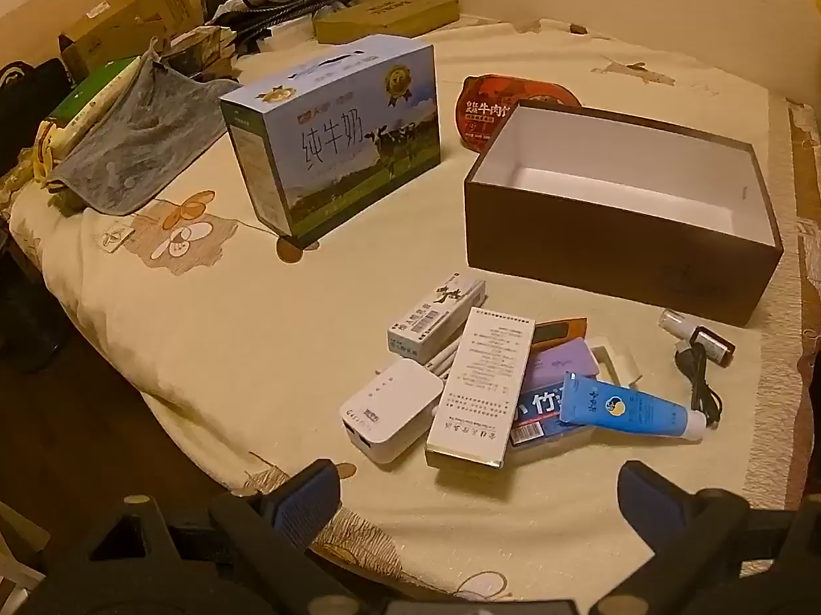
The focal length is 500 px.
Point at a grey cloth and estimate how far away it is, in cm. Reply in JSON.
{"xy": [128, 143], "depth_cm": 76.7}
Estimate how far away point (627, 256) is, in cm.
49.7
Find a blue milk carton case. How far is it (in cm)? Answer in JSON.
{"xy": [335, 137], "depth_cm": 55.6}
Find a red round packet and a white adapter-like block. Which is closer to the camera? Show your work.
Red round packet: at (487, 105), depth ≈ 70.6 cm
White adapter-like block: at (390, 412), depth ≈ 40.7 cm
Comparison: 40.7 < 70.6
Closer to the camera: white adapter-like block
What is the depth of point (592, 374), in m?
0.45
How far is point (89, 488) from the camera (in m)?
0.88
